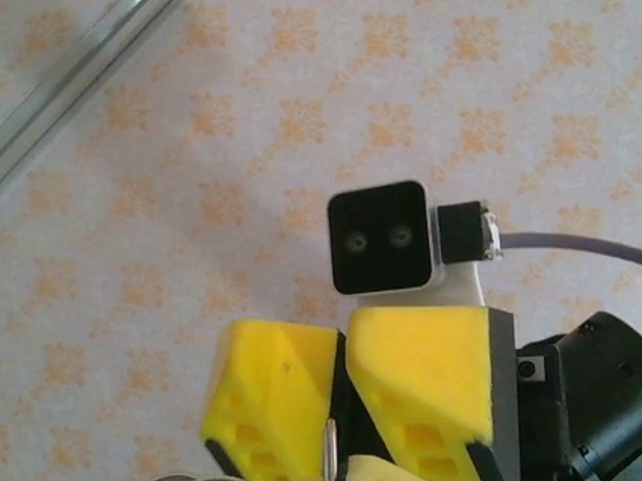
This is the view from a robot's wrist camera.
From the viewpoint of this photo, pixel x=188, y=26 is six hundred thirty-nine millimetres away.
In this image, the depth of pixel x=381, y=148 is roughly six hundred twenty-seven millimetres.
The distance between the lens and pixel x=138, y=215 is six hundred forty-one millimetres.
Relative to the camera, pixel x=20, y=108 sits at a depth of six hundred sixteen millimetres.
